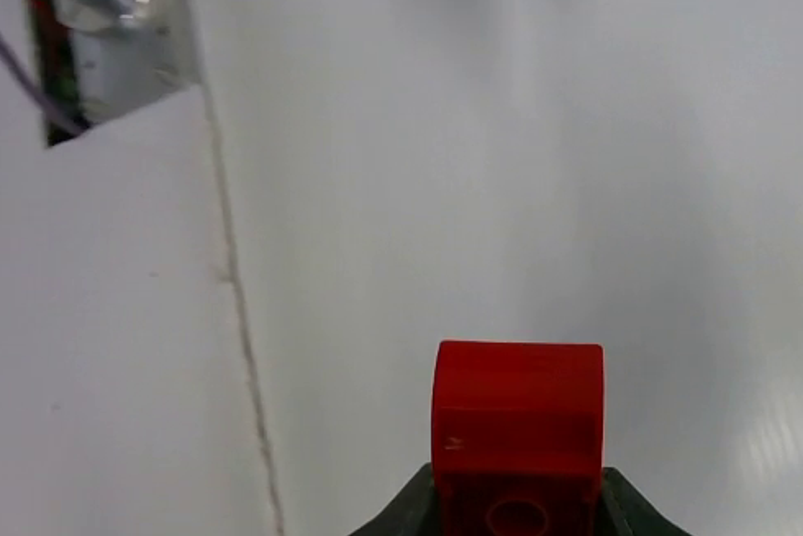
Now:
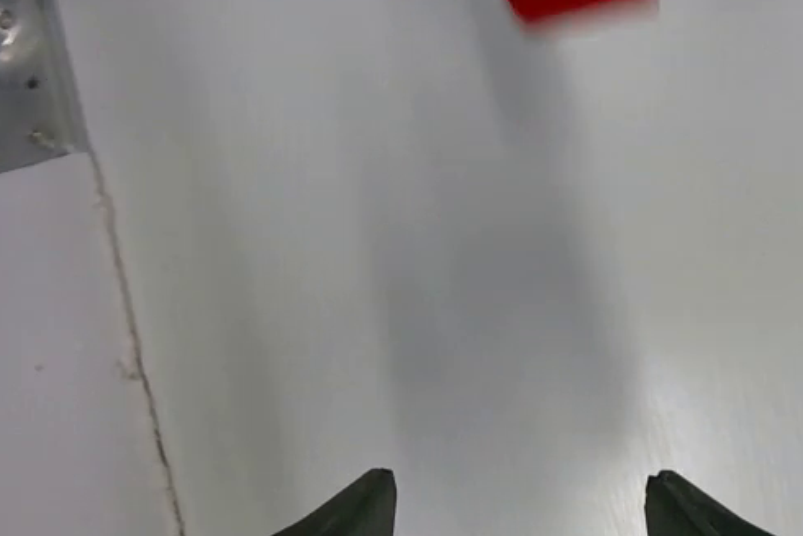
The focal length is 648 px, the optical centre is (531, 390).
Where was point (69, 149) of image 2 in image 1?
[186, 83]
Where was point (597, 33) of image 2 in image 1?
out of view
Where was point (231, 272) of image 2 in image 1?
[313, 178]
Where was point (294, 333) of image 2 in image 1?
[364, 229]
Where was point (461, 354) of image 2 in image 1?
[519, 238]
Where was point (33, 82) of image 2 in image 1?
[162, 30]
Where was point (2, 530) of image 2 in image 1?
[118, 422]
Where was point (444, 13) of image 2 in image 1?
out of view
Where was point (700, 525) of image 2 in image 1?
on the gripper
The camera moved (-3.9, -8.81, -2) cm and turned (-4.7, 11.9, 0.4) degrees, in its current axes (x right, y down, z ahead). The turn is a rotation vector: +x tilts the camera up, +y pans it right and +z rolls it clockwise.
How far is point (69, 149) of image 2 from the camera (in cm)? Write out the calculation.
Match in image 1: (186, 83)
Lens distortion: small
With the camera's turn undone = (186, 83) rotated by (4.7, -11.9, -0.4) degrees = (-38, -37)
Parallax in y = -37 - 149 = -186 px
Pixels from centre = -37 - 390 = -427 px
Depth = (focal length * move down - pixels from centre * move ahead) / parallax = (648 * (-8.81) - (-427) * (-2)) / (-186) = (-5708.88 - 854) / (-186) = -6562.88 / (-186) = 35.3 cm
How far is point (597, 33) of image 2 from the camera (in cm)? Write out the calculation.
Match in image 1: out of view, so can't triangulate
Estimated depth ~ 33.0 cm
